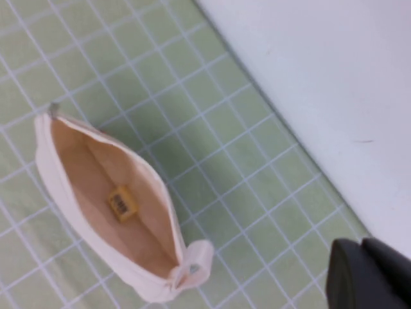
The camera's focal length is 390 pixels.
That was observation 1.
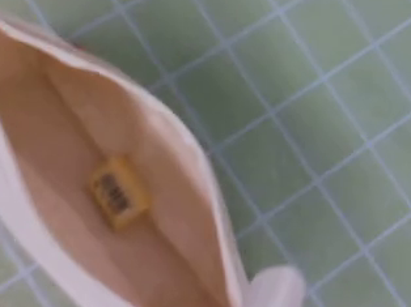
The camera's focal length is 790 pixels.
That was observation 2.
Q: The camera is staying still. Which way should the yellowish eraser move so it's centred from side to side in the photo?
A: right
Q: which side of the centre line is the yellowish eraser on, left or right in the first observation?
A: left
